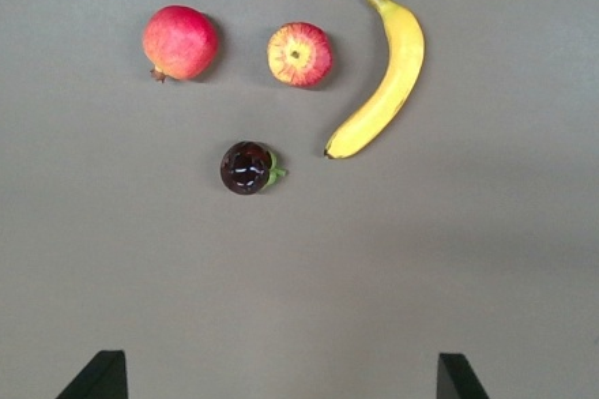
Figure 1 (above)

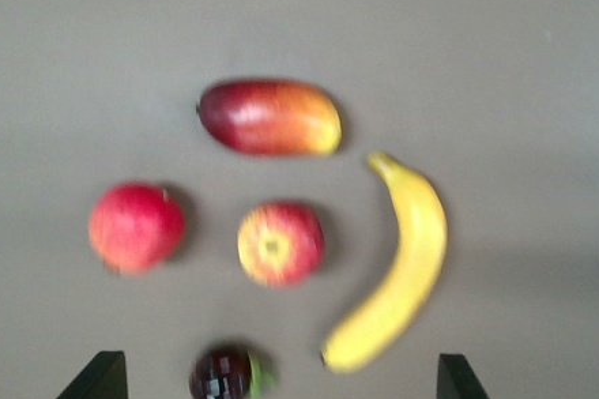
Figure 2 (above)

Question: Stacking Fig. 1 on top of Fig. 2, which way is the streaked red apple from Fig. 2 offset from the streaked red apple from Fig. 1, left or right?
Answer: left

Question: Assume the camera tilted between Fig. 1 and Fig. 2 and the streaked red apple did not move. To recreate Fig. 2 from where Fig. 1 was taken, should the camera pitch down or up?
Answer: up

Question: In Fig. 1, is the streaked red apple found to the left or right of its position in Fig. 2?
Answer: right

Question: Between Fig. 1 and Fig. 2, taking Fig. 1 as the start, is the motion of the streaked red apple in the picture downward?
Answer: yes

